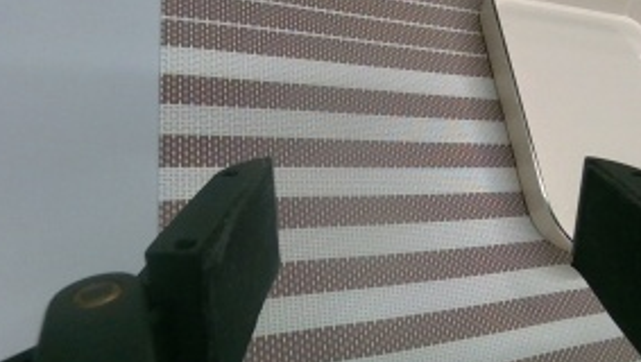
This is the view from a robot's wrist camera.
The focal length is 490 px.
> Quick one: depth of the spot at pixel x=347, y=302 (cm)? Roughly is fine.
17 cm.
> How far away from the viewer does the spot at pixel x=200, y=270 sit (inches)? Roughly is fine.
3 in.
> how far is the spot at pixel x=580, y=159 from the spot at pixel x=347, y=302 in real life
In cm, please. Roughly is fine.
14 cm.
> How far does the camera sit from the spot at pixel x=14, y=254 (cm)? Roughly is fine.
15 cm.
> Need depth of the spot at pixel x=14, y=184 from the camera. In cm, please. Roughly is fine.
15 cm.
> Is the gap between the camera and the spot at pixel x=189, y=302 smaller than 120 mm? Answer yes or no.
Yes.
